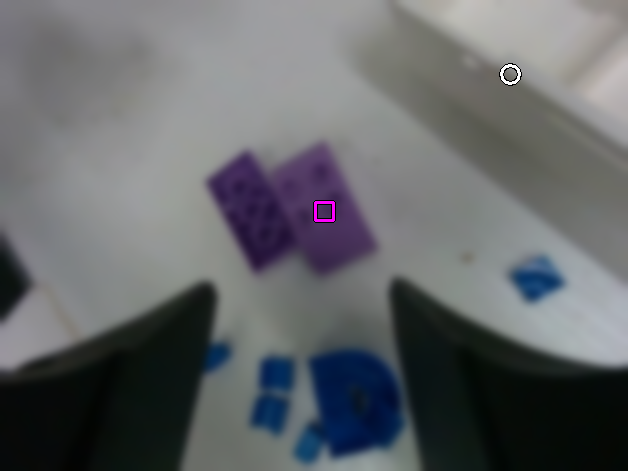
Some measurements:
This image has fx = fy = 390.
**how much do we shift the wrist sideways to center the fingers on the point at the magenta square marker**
Right by 0.4 inches

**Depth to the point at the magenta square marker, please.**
6.9 inches

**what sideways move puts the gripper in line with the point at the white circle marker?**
Right by 3.0 inches

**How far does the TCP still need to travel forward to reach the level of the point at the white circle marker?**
2.1 inches

